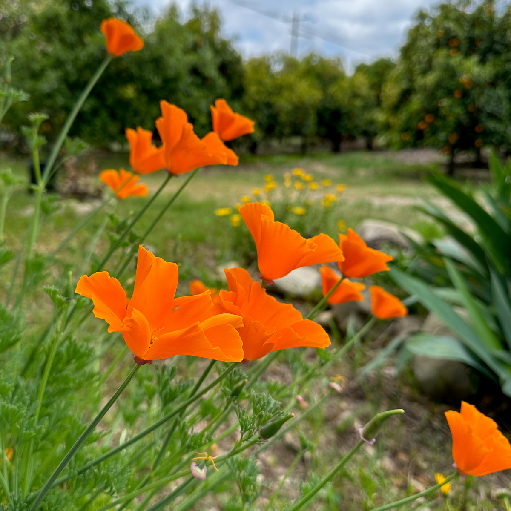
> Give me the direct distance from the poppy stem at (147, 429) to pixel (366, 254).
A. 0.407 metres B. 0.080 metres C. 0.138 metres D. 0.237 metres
C. 0.138 metres
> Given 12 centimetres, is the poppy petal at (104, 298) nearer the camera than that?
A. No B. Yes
A. No
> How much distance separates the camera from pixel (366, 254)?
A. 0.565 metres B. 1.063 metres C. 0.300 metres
C. 0.300 metres
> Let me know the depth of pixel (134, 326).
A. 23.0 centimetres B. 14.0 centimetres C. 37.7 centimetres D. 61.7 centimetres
A. 23.0 centimetres
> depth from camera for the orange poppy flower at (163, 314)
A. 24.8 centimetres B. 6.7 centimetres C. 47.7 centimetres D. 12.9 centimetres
A. 24.8 centimetres
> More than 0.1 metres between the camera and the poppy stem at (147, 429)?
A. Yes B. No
A. Yes
